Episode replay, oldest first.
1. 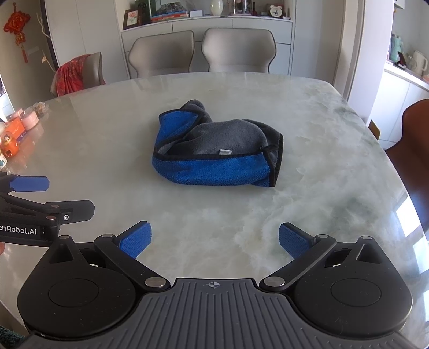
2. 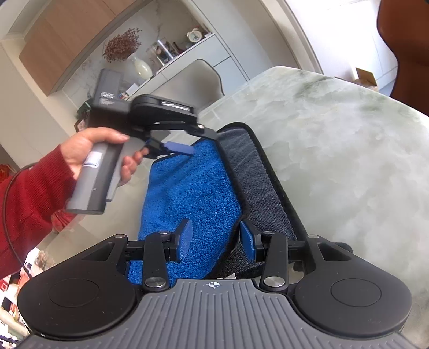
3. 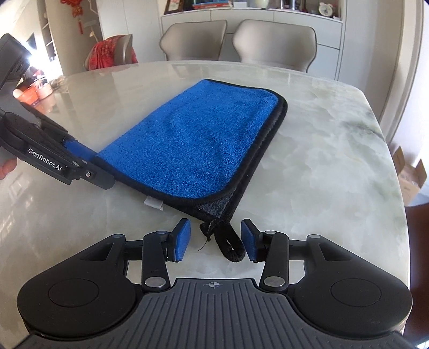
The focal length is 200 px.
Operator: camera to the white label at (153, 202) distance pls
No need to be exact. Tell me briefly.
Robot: About 198 mm from the camera.
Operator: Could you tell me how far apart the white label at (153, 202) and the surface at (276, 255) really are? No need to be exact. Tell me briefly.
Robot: Looks like 152 mm.
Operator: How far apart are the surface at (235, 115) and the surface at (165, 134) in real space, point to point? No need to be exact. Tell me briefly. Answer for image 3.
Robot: I get 102 mm.
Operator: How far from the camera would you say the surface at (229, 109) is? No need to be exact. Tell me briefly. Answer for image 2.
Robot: The depth is 453 mm.
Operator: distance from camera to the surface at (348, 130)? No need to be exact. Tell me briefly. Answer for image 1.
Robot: Depth: 416 mm.
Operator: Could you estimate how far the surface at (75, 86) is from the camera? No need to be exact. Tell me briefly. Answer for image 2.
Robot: It's roughly 1308 mm from the lens.
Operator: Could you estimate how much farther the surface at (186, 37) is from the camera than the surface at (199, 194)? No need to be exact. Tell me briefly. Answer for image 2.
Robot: The surface at (186, 37) is 1003 mm farther back.
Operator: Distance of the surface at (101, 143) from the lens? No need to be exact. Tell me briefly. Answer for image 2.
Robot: Depth: 201 mm.
